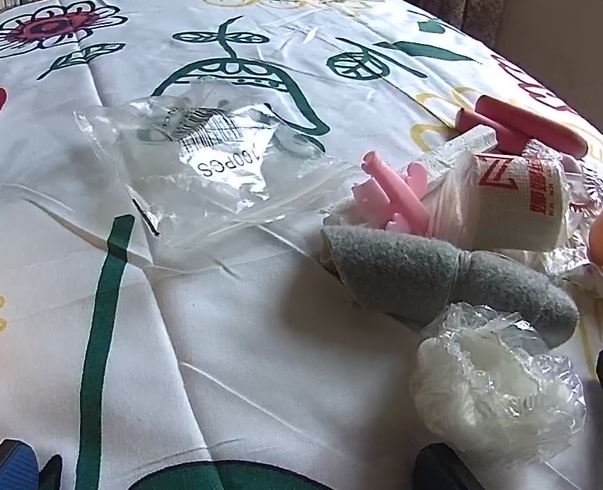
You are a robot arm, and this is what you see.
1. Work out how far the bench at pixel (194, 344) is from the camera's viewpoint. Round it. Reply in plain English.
Approximately 13 cm.
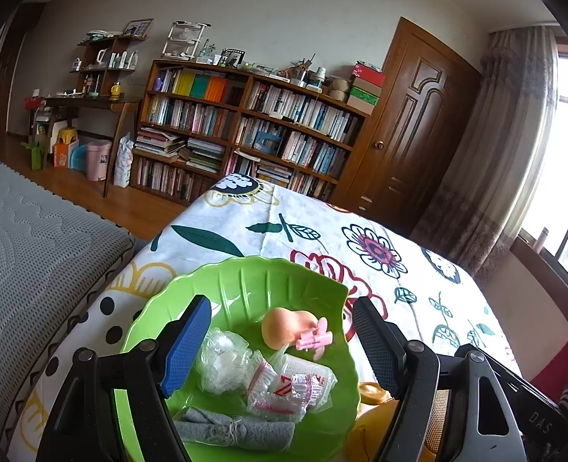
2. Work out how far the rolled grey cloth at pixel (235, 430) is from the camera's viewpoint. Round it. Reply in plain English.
Approximately 10 cm.
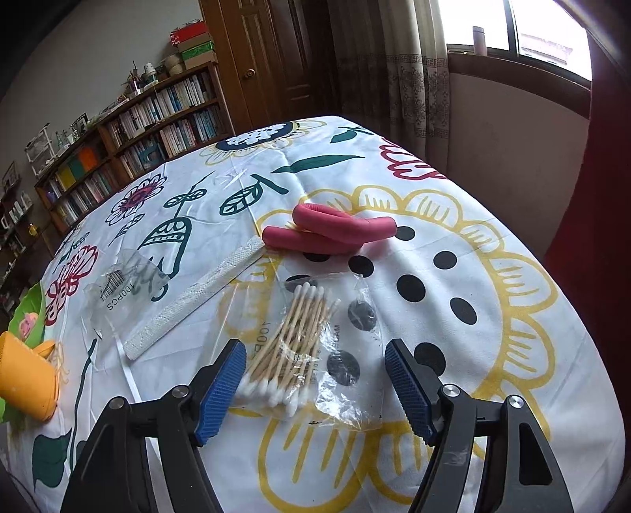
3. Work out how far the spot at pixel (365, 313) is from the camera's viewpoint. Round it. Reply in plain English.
Approximately 14 cm.
